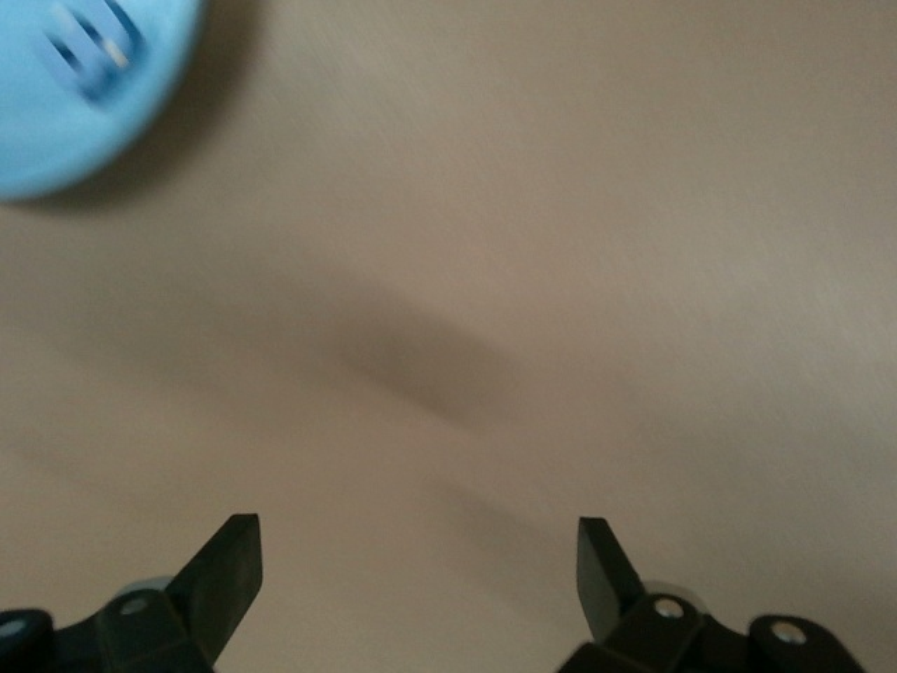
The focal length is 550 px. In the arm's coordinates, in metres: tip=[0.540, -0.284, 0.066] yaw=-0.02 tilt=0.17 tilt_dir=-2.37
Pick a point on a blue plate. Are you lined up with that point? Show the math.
Blue plate: at (91, 69)
Where the gripper would land: (448, 451)
Gap right in the picture: about -0.130 m
Gap up in the picture: about 0.156 m
Picture right, in the arm's axes = (cos(yaw), sin(yaw)) = (cos(-0.02), sin(-0.02)) = (1.000, -0.020)
Picture up, in the arm's axes = (-sin(yaw), cos(yaw)) = (0.020, 1.000)
Move = gap right * picture right + gap up * picture up = -0.130 * (1.000, -0.020) + 0.156 * (0.020, 1.000) = (-0.127, 0.159) m
Goal = tip + move = (0.540, -0.284) + (-0.127, 0.159) = (0.413, -0.125) m
Length of the move = sqrt((-0.127)^2 + 0.159^2) = 0.203 m
Lined up (within 0.02 m)? 0.203 >= 0.02, so no
